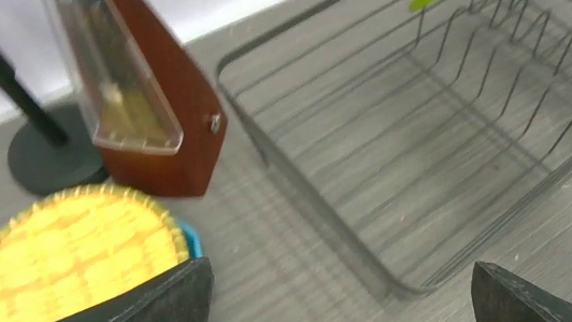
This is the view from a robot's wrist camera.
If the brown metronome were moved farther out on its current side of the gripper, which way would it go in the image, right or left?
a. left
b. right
a
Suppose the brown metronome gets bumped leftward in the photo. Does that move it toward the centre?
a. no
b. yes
a
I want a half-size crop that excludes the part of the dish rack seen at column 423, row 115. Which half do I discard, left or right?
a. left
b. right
b
